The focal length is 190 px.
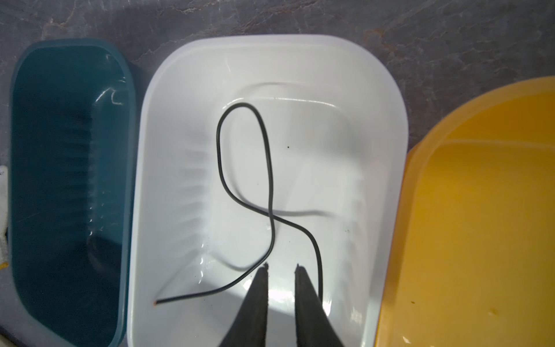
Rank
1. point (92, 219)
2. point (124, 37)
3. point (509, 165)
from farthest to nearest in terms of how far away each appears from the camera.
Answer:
point (92, 219), point (124, 37), point (509, 165)

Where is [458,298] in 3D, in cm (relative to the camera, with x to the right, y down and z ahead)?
(12.4, 8.6, 13.6)

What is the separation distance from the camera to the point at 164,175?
152mm

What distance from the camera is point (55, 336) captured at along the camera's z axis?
17.3cm

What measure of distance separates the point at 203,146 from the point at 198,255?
10.2cm

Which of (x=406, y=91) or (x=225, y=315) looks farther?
(x=225, y=315)

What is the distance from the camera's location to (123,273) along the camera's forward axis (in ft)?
0.48

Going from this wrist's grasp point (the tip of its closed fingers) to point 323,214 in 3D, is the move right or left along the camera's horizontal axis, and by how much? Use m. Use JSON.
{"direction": "right", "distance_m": 0.036}

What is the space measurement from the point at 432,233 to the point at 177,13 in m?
0.30

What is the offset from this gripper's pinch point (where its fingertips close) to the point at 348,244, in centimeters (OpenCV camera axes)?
(5.4, 0.7, 5.8)

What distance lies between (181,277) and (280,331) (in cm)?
10.2

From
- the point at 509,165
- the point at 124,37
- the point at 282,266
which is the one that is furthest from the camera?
the point at 124,37

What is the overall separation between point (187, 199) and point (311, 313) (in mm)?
147

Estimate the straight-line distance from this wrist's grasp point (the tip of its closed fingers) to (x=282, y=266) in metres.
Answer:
0.09

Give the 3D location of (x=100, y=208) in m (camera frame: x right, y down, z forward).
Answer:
(-0.225, 0.049, 0.242)

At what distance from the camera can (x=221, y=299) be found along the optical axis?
0.19 meters

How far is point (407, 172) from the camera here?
3.47 inches

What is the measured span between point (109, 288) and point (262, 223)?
0.666 feet

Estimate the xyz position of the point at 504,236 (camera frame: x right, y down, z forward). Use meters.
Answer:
(0.146, 0.043, 0.127)

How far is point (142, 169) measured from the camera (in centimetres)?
13.7

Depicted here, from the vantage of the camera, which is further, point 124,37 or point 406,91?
point 124,37

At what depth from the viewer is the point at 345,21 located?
0.15 metres

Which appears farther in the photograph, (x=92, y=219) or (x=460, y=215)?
(x=92, y=219)

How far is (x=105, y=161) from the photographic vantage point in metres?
0.23

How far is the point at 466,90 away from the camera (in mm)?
130

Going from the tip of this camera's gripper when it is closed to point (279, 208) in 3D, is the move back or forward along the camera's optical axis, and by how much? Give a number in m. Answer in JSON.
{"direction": "forward", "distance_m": 0.077}

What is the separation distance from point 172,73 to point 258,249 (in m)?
0.15
